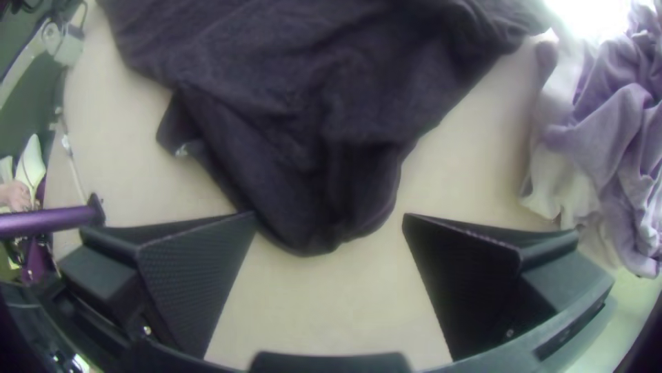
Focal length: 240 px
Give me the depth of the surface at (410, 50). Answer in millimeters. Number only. 160
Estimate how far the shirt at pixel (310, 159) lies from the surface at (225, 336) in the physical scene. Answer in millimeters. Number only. 205
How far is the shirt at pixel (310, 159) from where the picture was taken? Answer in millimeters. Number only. 170
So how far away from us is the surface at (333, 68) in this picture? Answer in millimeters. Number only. 171
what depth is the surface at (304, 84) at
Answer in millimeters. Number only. 169
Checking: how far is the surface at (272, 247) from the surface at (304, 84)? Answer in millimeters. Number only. 128
